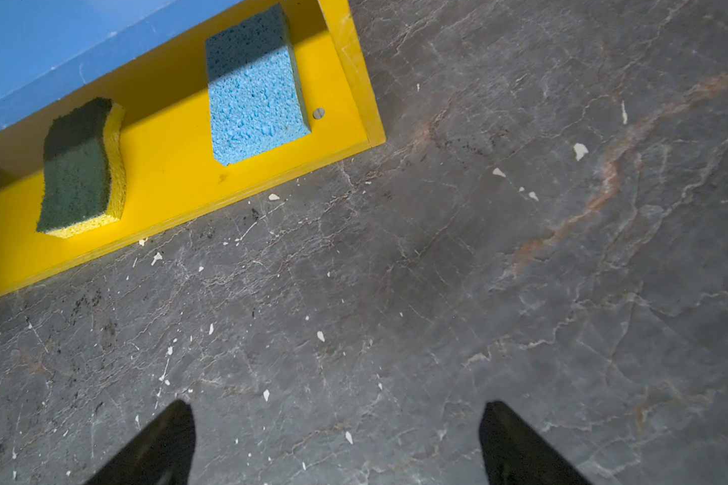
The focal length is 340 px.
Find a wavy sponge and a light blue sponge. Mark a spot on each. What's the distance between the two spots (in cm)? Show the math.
Wavy sponge: pixel (82, 204), depth ≈ 27.4 cm
Light blue sponge: pixel (256, 101), depth ≈ 26.4 cm
Gap across the image ≈ 16.2 cm
Depth gap = 27.4 - 26.4 = 1.0 cm
Total distance = sqrt(gap across the image^2 + depth gap^2) = sqrt(16.2^2 + 1.0^2) = 16.2 cm
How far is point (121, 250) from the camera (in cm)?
29.3
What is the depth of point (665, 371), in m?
0.168
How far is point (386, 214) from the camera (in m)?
0.233
